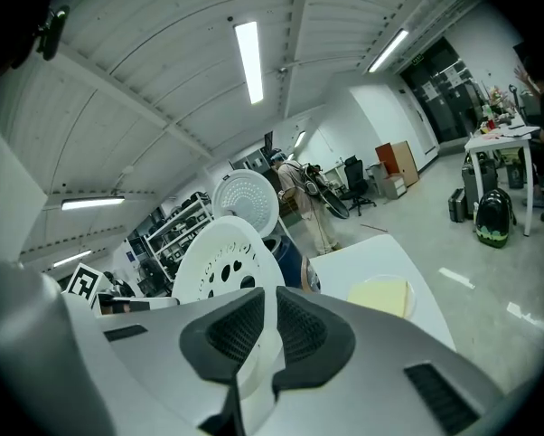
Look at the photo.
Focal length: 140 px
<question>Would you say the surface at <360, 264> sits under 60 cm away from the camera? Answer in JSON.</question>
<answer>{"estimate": true}</answer>
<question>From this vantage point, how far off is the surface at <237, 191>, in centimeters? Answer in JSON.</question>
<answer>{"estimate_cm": 48.1}</answer>
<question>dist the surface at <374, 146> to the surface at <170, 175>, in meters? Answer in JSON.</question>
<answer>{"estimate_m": 4.778}</answer>
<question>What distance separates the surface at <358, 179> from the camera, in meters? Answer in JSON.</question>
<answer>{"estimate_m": 2.458}</answer>
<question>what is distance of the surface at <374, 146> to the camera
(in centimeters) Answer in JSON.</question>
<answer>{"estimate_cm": 231.2}</answer>
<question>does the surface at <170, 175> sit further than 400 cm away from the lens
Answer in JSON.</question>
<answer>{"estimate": false}</answer>
